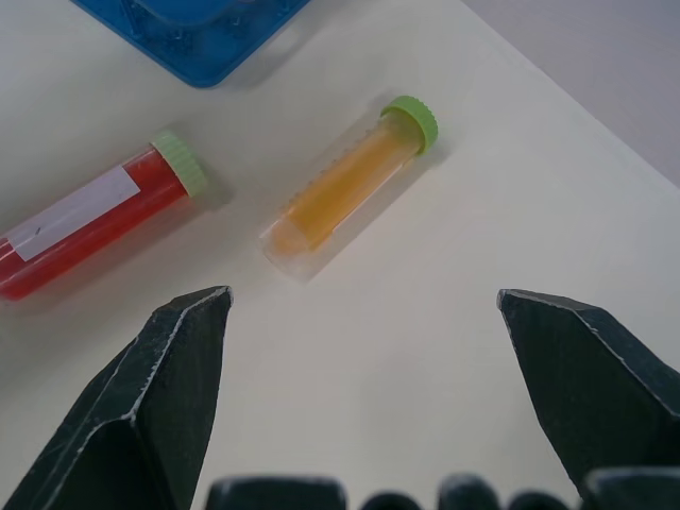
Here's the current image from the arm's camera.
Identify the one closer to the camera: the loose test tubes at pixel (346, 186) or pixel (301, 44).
The loose test tubes at pixel (346, 186) is the nearer one.
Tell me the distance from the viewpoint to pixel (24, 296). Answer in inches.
Depth: 7.4 in.
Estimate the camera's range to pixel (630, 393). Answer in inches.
The camera is 2.4 in from pixel (630, 393).
